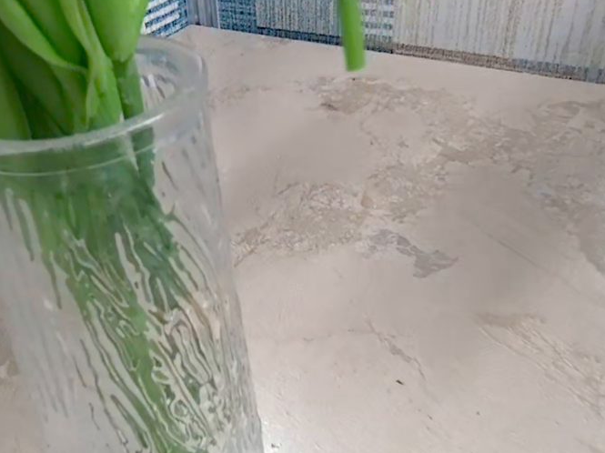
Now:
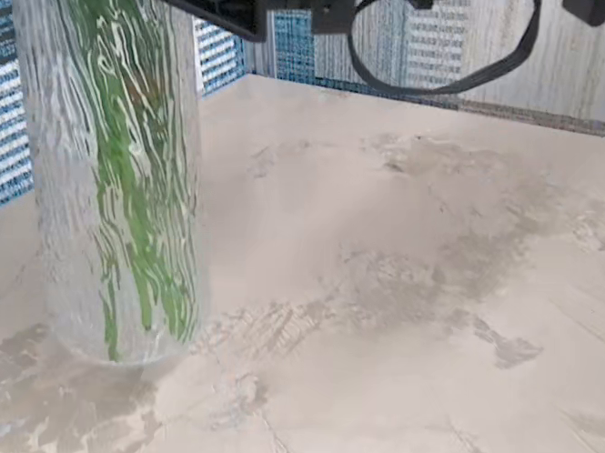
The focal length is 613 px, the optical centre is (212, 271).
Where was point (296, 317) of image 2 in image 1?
[233, 244]
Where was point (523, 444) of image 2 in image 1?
[436, 339]
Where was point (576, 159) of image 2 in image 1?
[497, 93]
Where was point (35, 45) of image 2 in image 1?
moved
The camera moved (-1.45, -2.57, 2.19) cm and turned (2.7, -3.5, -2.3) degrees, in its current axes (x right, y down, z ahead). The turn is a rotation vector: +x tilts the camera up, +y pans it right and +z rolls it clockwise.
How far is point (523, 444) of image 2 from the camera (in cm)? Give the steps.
Match in image 1: (436, 339)
Lens distortion: small, but non-square pixels can throw off triangulation
Estimated depth ≈ 31.6 cm
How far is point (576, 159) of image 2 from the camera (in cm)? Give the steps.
Match in image 1: (497, 93)
Lens distortion: small, but non-square pixels can throw off triangulation
Estimated depth ≈ 54.4 cm
